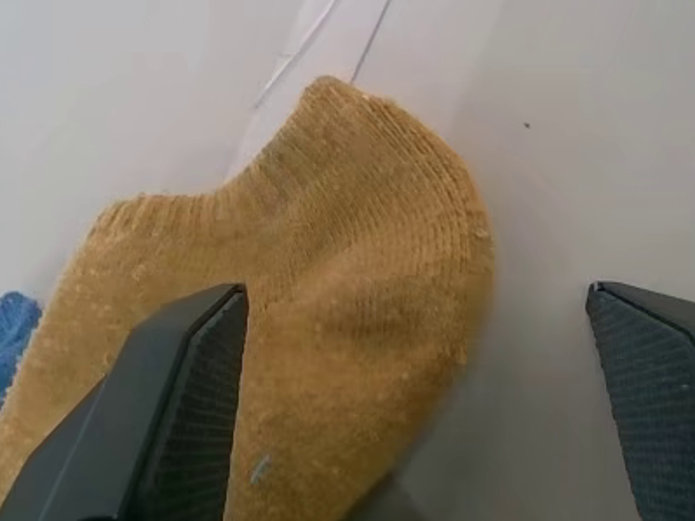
Question: What's the length of the vector from pixel (220, 473) to pixel (293, 128) (mm)? Return JSON.
Answer: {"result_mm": 72}

Question: Distance of pixel (60, 394) from the lens (mm)? Return JSON.
Answer: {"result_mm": 122}

Question: Locate a yellow sock with one point. Return JSON.
Answer: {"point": [321, 283]}

